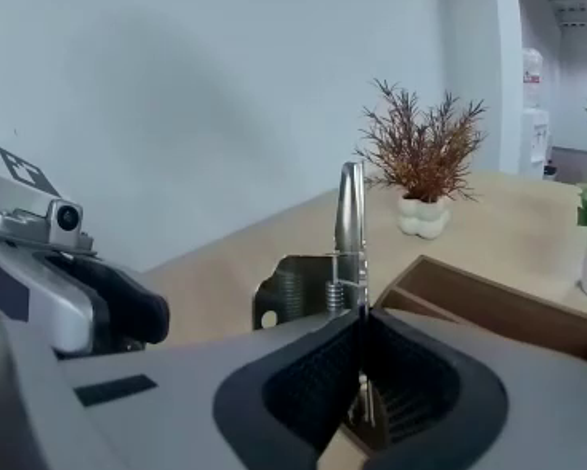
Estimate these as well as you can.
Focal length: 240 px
- The box at 504,314 — depth?
- 15.8 cm
- How far is the spot at pixel 260,97 away from the box at 504,314?
- 65.4 cm
- Estimate how far from the lens the spot at pixel 305,113 is.
- 63.8 cm
- When you look at this photo, can you tell me which of the two, the spot at pixel 222,247 or the spot at pixel 401,168, is positioned farther away from the camera that took it?
- the spot at pixel 222,247
- Hey, which is nearer the camera, the spot at pixel 570,105 or the spot at pixel 219,34?
- the spot at pixel 219,34
- Give me the depth of the spot at pixel 208,112.
- 53.9 cm
